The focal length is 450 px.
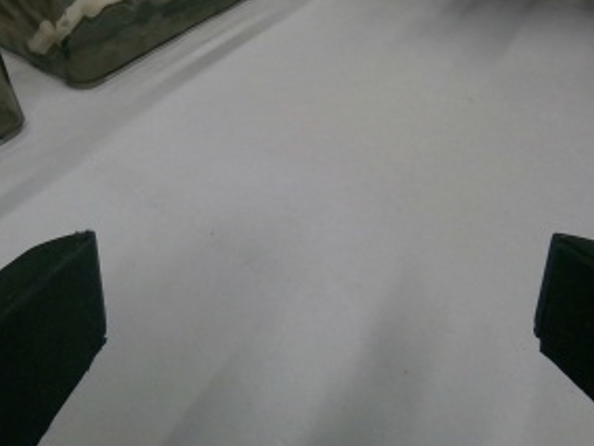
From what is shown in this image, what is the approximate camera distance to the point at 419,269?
0.171 m

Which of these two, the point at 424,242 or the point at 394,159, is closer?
the point at 424,242

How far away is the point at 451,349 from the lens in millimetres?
152

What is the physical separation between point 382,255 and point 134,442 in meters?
0.104

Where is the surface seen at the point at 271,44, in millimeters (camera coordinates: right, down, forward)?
(-15, -102, 257)

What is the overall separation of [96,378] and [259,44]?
198 mm

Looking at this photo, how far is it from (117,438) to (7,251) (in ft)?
0.250

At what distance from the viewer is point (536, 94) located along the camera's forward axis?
263 mm

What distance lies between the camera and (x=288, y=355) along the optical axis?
0.142 m

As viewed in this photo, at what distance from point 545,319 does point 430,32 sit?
252 mm

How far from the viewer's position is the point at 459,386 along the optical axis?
0.472ft

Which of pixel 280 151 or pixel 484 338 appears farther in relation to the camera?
pixel 280 151

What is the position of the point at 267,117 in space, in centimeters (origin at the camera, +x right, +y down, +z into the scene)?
(-1.4, -5.0, 21.5)

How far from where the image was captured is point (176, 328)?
141 mm

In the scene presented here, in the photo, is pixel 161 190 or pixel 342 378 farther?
pixel 161 190

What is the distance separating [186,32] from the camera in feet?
0.826

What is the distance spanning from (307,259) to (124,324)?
6.6 centimetres

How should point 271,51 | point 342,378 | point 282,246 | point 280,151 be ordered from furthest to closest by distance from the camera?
1. point 271,51
2. point 280,151
3. point 282,246
4. point 342,378

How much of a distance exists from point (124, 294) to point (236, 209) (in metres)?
0.053

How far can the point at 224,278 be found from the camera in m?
0.155

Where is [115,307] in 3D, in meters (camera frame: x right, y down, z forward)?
(-0.058, 0.027, 0.143)

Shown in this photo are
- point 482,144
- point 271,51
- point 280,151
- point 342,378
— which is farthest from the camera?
point 271,51

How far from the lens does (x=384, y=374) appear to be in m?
0.142
